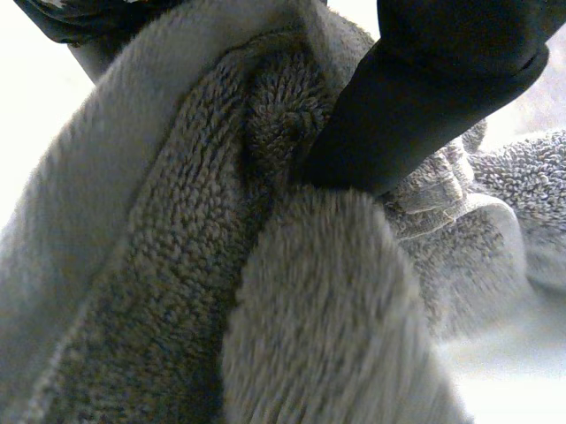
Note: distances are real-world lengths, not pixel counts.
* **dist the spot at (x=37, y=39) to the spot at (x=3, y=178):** 24cm
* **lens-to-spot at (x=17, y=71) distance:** 56cm
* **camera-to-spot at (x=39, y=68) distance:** 57cm
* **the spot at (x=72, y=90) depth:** 58cm
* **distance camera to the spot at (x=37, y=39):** 56cm
